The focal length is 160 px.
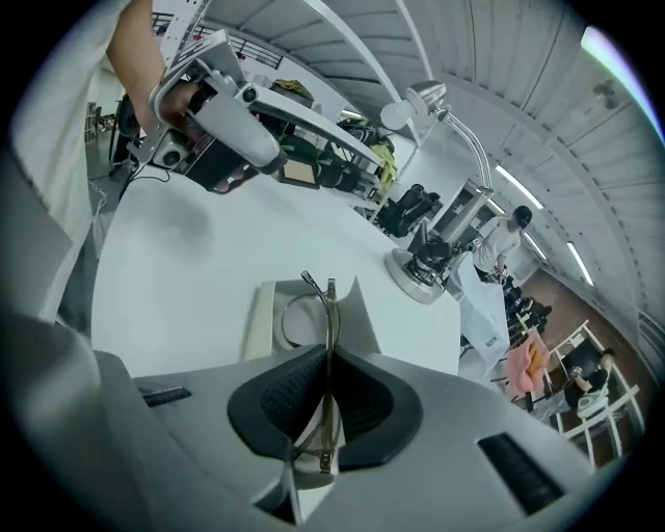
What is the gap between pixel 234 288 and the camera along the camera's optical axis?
0.480 ft

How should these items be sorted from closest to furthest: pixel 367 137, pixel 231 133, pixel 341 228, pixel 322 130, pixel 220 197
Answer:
pixel 231 133 → pixel 220 197 → pixel 341 228 → pixel 322 130 → pixel 367 137

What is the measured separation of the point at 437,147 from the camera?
3.322 m

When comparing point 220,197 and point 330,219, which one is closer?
point 220,197

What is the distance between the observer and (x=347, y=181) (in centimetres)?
129.3

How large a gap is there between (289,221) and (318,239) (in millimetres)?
68

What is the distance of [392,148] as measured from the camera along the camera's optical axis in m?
1.298

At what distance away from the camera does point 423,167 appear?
149.00 inches

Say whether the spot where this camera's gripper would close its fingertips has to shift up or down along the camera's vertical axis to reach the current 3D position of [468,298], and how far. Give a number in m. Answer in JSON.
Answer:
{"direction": "down", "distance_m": 0.159}

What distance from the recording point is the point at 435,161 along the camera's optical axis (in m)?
3.563

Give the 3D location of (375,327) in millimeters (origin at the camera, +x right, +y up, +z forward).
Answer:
(55, -82, 194)

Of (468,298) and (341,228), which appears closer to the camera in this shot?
(341,228)

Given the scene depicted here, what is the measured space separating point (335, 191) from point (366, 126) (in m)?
0.575

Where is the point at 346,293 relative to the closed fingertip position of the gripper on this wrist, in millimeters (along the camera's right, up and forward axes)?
(25, 14, 110)

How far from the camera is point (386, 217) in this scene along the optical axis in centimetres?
243.5

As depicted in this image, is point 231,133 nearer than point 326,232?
Yes

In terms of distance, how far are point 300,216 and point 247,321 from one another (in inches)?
9.98

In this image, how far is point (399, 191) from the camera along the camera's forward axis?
4328 millimetres

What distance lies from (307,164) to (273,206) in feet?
1.044

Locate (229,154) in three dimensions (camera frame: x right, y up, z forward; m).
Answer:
(-0.101, 0.108, 0.116)

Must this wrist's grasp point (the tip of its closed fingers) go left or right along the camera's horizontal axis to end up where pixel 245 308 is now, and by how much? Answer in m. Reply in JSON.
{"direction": "left", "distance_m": 0.078}

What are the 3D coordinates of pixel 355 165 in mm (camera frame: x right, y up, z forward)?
(204, 920, 1291)

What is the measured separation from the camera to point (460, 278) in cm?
97.9

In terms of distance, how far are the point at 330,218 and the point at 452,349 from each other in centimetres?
38.7

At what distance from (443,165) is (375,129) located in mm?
4208

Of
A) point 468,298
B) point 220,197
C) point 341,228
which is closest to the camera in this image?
point 220,197

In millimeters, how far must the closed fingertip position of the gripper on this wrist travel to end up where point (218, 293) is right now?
113
